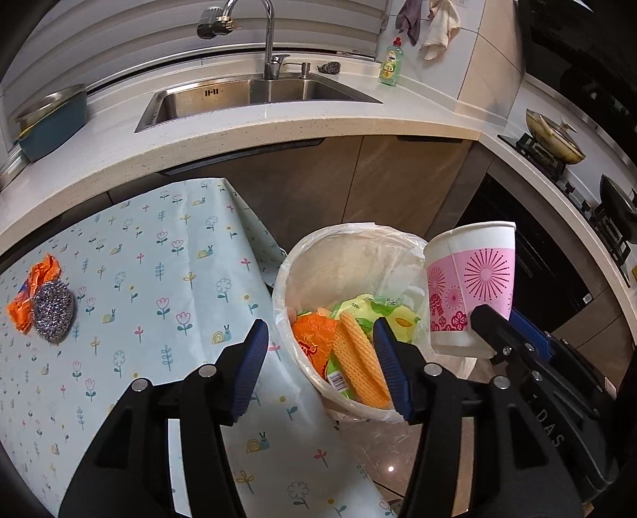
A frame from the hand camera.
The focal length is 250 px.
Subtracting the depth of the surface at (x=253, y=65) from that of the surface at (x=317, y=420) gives -49.3 centimeters.
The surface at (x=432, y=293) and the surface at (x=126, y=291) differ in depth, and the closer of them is the surface at (x=432, y=293).
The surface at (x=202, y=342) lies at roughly 18.9 centimeters from the camera.
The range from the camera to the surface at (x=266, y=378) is 17.8 centimeters.
